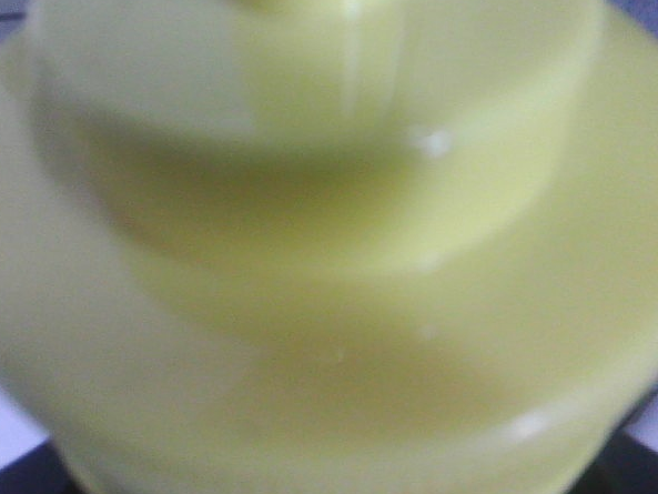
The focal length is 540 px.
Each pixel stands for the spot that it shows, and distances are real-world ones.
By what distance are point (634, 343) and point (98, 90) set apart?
0.25 metres

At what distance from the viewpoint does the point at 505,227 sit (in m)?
0.19

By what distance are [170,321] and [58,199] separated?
150mm

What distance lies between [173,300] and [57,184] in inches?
2.27

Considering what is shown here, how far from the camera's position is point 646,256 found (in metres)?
0.17

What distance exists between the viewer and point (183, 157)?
11.03 inches

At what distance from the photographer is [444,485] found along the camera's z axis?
3.07 inches

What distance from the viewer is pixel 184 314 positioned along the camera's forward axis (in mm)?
130

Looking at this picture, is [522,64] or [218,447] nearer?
[218,447]

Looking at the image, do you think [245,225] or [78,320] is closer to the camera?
[245,225]

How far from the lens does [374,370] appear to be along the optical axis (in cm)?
10.8

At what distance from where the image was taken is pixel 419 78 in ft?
1.00

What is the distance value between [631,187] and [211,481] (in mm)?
294

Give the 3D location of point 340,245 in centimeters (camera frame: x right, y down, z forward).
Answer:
(0.3, 0.0, 15.9)

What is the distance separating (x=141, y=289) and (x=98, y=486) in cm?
12.7

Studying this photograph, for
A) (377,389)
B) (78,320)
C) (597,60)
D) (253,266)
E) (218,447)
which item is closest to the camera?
(218,447)

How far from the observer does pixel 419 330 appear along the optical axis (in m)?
0.13

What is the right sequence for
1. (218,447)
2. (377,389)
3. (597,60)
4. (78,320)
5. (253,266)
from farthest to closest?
(597,60) > (78,320) > (253,266) > (377,389) > (218,447)

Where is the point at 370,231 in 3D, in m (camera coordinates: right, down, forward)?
(0.022, -0.008, 0.289)

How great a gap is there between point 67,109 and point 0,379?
0.12 m

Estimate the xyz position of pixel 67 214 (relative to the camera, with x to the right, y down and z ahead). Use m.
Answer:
(-0.124, -0.015, 0.258)

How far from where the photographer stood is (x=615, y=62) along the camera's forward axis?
0.33 metres
